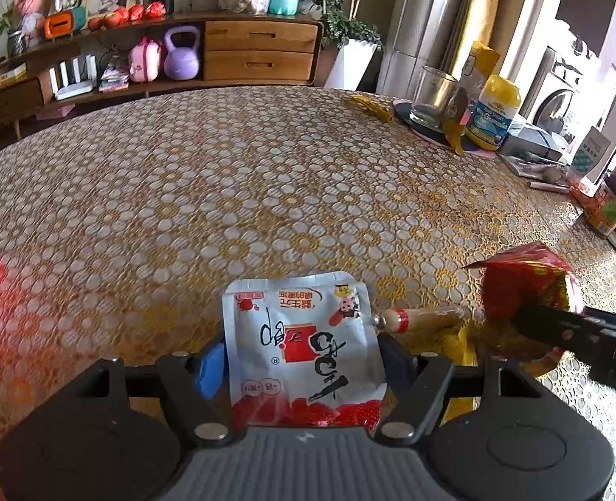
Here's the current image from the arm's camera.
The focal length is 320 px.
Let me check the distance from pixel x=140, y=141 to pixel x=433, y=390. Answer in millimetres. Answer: Estimated: 337 millimetres.
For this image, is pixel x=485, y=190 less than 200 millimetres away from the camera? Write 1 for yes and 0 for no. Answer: 0
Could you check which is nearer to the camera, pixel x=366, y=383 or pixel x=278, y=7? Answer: Pixel x=366, y=383, I think.
